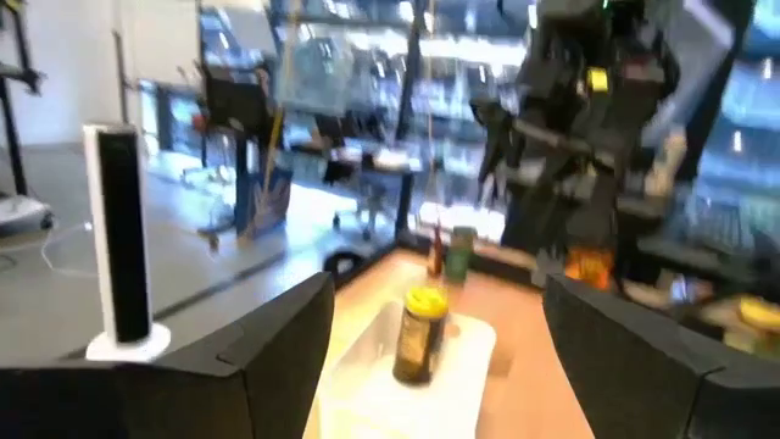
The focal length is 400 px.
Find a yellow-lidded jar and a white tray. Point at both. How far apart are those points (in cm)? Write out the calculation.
Yellow-lidded jar: pixel (427, 304), depth: about 43.2 cm
White tray: pixel (418, 410), depth: about 42.5 cm
Offset across the image: about 11.4 cm
Depth offset = 43.2 - 42.5 = 0.7 cm
Straight-line distance = sqrt(offset across the image^2 + depth offset^2) = sqrt(11.4^2 + 0.7^2) = 11.4 cm
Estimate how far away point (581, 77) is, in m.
0.419
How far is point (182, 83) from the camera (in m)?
3.831
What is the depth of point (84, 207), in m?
2.994
